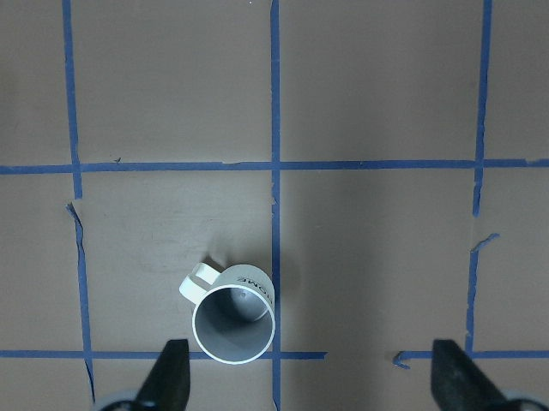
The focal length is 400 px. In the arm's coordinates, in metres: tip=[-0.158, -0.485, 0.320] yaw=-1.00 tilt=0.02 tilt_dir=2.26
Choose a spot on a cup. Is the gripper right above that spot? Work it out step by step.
Cup: pixel (234, 323)
Spot straight below the gripper: (292, 225)
Gap right in the picture ≈ -0.072 m
Gap up in the picture ≈ -0.118 m
Picture right, in the arm's axes = (cos(yaw), sin(yaw)) = (cos(-1.00), sin(-1.00)) = (0.540, -0.841)
Picture up, in the arm's axes = (-sin(yaw), cos(yaw)) = (0.841, 0.540)
Move = gap right × picture right + gap up × picture up = -0.072 × (0.540, -0.841) + (-0.118) × (0.841, 0.540) = (-0.138, -0.003) m
Goal = tip + move = (-0.158, -0.485) + (-0.138, -0.003) = (-0.296, -0.488) m
Distance to move = √((-0.138)² + (-0.003)²) = 0.138 m
Lined up (within 0.02 m)? 0.138 ≥ 0.02, so no
